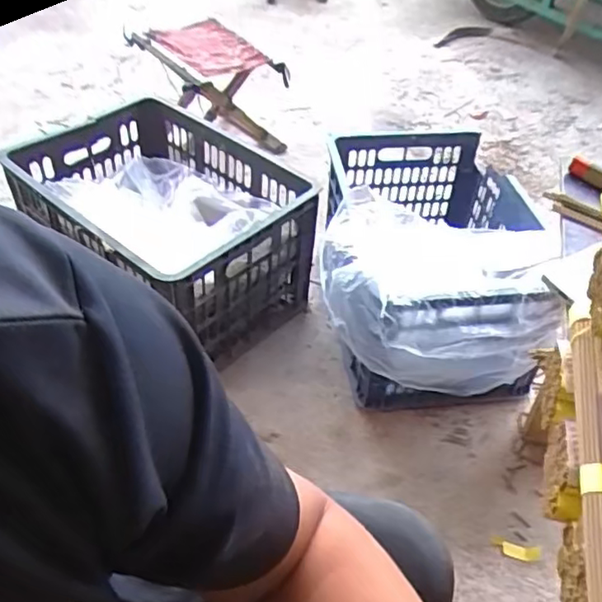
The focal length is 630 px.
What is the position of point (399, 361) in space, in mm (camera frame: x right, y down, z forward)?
(143, 88, 910)

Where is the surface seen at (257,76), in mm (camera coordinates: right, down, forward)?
(-138, -717, 1997)

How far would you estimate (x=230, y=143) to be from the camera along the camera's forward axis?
1236mm

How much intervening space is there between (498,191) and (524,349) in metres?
0.342

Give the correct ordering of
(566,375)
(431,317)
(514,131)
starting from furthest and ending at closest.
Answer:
(514,131), (431,317), (566,375)

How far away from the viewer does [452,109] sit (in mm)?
1892

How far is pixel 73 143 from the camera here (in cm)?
127.3

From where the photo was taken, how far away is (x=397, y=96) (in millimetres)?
1844

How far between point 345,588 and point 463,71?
1968 mm

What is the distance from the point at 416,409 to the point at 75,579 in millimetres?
888

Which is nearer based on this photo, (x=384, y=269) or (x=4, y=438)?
(x=4, y=438)

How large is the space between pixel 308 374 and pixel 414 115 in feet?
3.422

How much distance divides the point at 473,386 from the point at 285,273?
40.7 cm

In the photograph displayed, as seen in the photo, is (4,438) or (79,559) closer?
(4,438)

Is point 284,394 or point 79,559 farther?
point 284,394

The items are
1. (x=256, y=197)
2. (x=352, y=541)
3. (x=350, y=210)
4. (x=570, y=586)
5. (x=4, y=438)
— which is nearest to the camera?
(x=4, y=438)

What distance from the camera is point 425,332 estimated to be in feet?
3.087

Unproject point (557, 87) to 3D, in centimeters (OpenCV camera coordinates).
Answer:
(77.8, -64.7, 190.1)

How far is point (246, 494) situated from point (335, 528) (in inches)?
3.63

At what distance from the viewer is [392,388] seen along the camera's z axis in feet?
3.501

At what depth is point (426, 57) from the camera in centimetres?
206.3

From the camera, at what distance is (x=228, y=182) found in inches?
49.60

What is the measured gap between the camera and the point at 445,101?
6.196 ft
